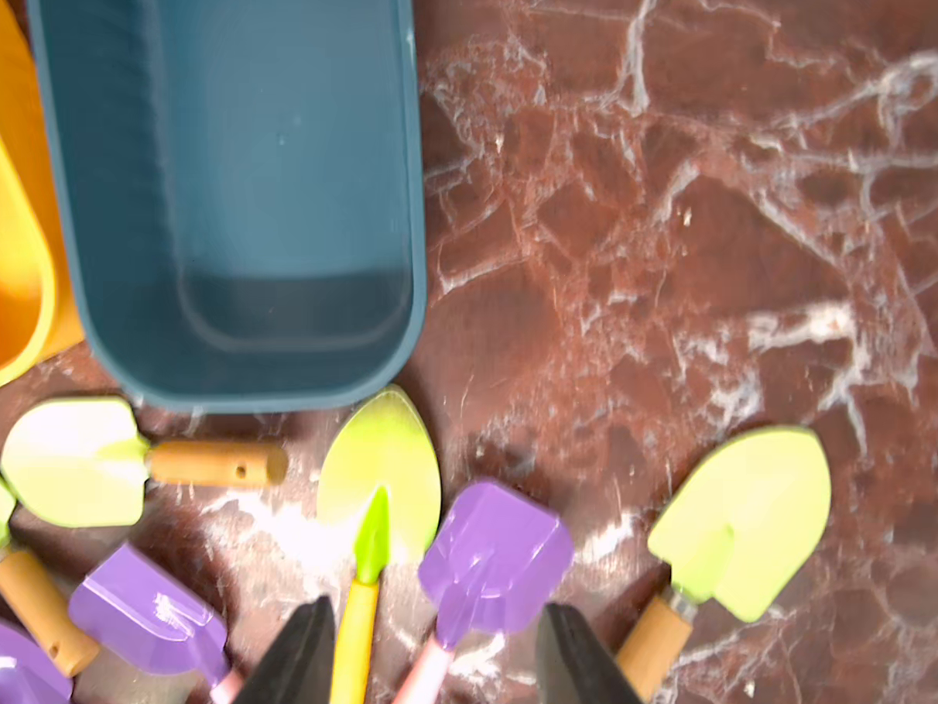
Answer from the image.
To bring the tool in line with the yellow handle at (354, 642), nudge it left.
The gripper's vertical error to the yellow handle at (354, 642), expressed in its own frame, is 7.8in down.
